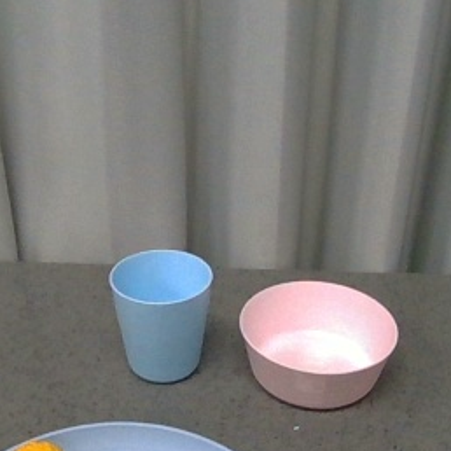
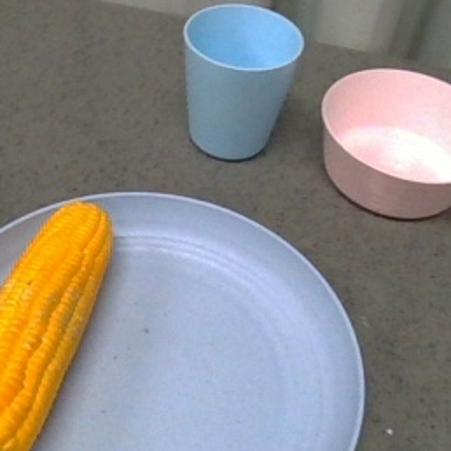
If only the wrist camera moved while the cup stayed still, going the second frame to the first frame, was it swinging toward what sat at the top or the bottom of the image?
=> the top
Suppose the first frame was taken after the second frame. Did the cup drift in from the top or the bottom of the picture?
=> the top
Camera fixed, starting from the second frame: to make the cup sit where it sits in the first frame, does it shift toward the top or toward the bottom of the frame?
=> toward the bottom
